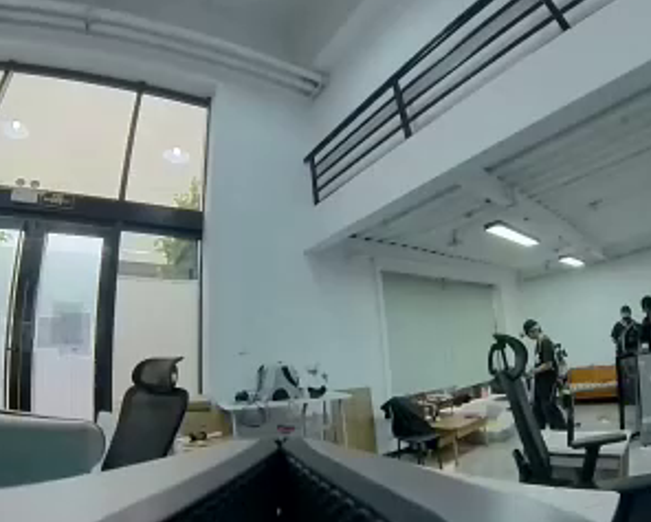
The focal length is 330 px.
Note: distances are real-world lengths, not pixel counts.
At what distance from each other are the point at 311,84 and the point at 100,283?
363.3cm

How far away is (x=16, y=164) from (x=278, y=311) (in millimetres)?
3195

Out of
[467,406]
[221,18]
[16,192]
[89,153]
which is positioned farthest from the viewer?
[467,406]

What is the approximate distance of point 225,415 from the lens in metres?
2.51

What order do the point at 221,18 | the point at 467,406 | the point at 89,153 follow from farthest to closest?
the point at 467,406 → the point at 221,18 → the point at 89,153

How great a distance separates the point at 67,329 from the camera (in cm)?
246.1

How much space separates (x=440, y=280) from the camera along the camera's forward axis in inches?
197.36

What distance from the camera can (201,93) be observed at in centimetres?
385.6

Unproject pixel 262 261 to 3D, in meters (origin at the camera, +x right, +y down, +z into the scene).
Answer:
(-0.667, -0.003, 3.496)

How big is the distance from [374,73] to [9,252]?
413.9cm

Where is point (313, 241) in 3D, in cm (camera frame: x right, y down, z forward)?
(-13.3, -22.6, 374.9)

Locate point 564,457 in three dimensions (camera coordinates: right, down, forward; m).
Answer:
(1.337, 1.038, 1.475)

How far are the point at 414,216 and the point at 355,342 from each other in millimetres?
1585

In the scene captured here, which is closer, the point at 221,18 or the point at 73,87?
the point at 73,87

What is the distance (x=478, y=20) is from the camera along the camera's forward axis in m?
2.27

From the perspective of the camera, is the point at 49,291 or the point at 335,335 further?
the point at 335,335

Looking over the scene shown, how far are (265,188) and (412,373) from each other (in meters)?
3.00

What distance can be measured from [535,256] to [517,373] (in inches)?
188.81

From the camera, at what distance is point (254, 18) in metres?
3.66

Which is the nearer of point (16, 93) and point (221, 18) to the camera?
point (16, 93)

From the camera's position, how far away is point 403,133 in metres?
2.92

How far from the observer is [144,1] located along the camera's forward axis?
303.5cm

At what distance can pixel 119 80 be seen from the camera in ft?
10.95
